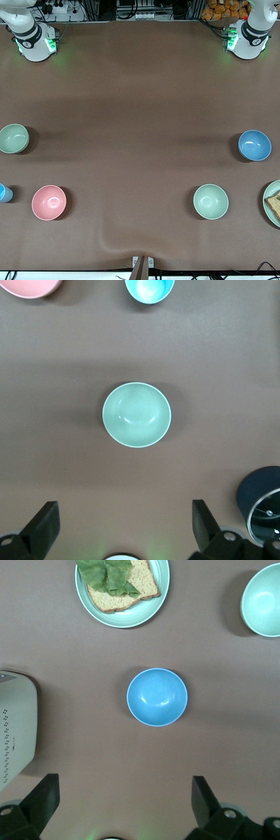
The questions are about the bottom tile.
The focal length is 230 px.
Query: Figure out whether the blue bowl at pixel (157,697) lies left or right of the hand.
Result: right
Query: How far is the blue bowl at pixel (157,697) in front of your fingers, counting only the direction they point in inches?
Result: 15.5
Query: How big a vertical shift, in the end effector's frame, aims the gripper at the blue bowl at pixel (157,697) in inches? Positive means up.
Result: 1.6
